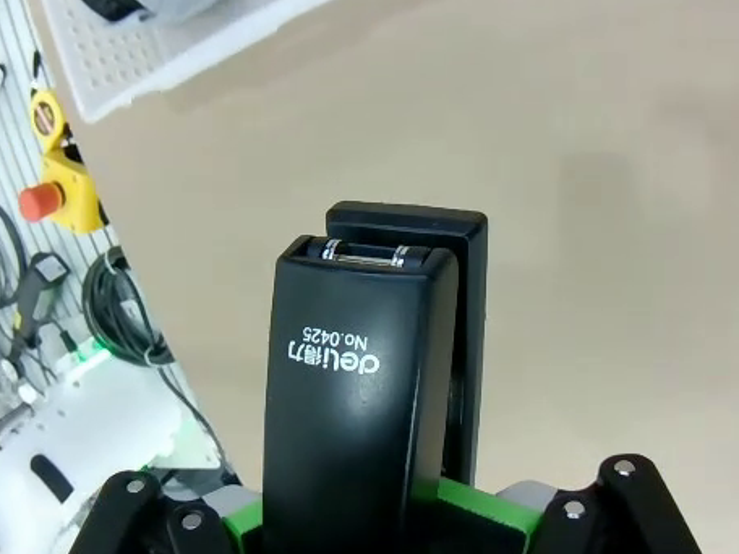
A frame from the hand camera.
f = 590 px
The range from the camera to pixel (600,459) is 35.3 centimeters.
When pixel (130,460) and pixel (352,449) are compared by camera distance, the farther is pixel (130,460).
Pixel (130,460) and pixel (201,127) are 44.5 centimeters apart.
